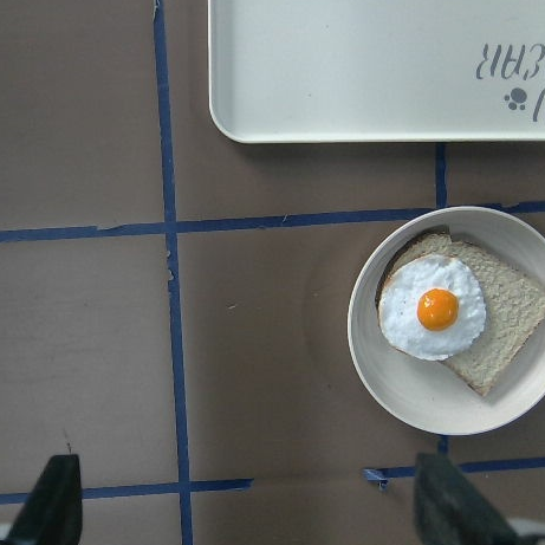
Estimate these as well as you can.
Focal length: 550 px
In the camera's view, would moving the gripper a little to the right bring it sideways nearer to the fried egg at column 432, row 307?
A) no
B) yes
B)
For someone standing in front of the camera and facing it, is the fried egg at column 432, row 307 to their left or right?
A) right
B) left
B)
